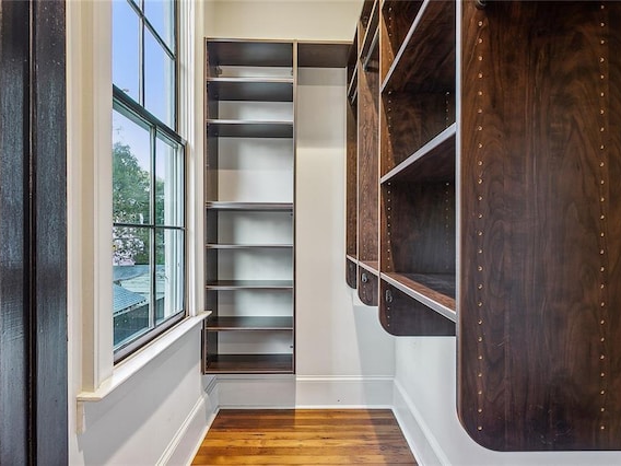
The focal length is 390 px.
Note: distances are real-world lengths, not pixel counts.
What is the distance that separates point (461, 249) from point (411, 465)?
1.78 meters

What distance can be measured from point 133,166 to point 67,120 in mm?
537

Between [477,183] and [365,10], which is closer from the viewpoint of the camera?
[477,183]

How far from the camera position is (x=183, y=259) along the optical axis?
222cm

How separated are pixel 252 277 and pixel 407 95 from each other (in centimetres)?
174

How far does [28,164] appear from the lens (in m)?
0.92

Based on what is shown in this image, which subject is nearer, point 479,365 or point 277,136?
point 479,365

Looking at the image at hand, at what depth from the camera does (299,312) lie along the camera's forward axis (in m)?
2.74

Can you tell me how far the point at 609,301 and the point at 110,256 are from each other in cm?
132

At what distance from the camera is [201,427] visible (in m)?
2.27

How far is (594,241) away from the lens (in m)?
0.71

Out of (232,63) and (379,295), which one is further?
(232,63)

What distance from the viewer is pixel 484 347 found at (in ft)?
2.34

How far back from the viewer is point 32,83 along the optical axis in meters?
0.92

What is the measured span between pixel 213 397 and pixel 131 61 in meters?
2.04

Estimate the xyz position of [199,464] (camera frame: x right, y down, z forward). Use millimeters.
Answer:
(-583, 1219, 2043)

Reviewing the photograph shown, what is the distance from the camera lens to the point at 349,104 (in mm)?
2588

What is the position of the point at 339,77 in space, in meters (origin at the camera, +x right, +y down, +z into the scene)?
(0.21, -1.10, 2.72)

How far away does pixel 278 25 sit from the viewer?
2.71 meters

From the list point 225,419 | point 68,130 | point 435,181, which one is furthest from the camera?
point 225,419

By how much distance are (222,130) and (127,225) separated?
4.19 feet

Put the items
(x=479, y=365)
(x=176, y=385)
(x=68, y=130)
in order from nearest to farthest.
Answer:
(x=479, y=365), (x=68, y=130), (x=176, y=385)

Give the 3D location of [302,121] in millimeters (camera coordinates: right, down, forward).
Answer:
(-56, -786, 2731)
